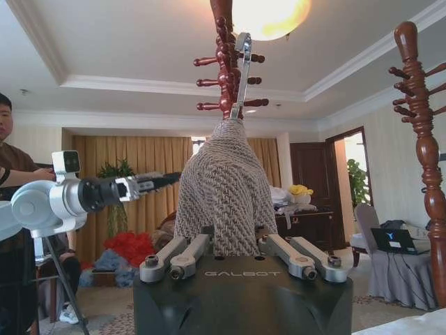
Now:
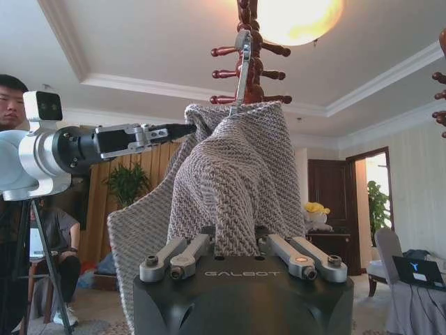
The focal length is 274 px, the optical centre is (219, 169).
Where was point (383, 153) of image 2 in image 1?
[360, 133]
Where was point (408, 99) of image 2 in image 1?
[379, 80]
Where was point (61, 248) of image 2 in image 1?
[59, 251]
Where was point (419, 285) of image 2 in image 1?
[395, 251]
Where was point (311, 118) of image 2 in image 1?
[290, 104]
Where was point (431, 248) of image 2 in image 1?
[406, 217]
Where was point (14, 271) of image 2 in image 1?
[24, 276]
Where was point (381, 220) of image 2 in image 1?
[361, 196]
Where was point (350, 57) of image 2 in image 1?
[322, 45]
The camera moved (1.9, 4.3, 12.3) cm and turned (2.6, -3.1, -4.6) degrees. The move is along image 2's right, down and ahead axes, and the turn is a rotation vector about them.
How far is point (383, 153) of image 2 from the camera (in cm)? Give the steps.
In image 1: (360, 133)
Lens distortion: small
Corrected for the turn = (360, 133) rotated by (-2.6, 3.1, 4.6) degrees = (381, 157)
Shift in y = 157 - 153 = 4 px, too small to triangulate
Depth by eye: about 440.8 cm
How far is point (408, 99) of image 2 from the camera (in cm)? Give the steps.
In image 1: (379, 80)
Lens distortion: small
Corrected for the turn = (379, 80) rotated by (-2.6, 3.1, 4.6) degrees = (404, 105)
Shift in y = 105 - 99 = 6 px, too small to triangulate
Depth by eye: about 347.7 cm
